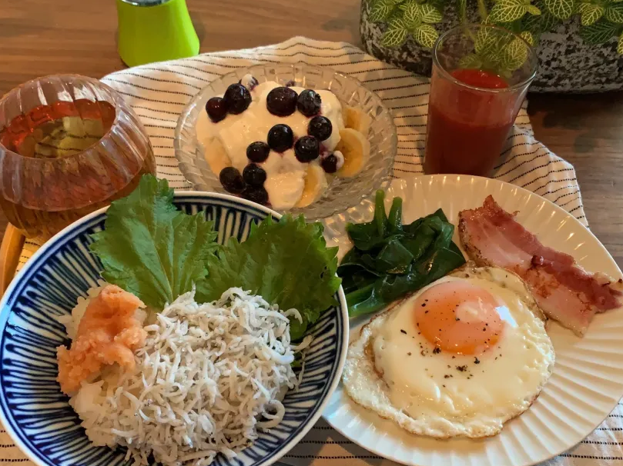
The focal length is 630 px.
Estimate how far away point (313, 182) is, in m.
0.386
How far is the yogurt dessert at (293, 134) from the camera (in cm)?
38.3
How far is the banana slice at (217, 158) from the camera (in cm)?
39.3
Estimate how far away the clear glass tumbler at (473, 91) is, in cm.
39.8
